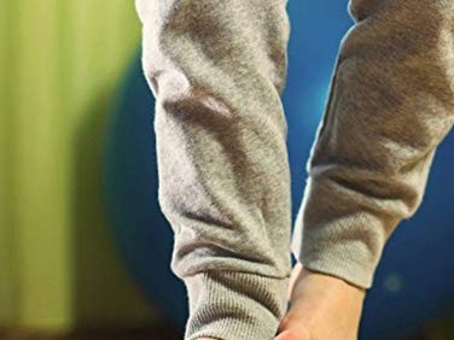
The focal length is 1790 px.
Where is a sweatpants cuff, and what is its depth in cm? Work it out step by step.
Position in the image: (236, 309)
Edges: (188, 302), (281, 315)
Size in pixels = sqrt((281 - 188)^2 + (315 - 302)^2) = 94 px
Real size: about 6.1 cm
Depth = focal length * real size / size in pixels = 1790 * 6.1 / 94 = 116.2 cm
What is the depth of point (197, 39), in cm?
115.2
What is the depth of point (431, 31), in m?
1.19
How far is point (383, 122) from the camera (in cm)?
121.7
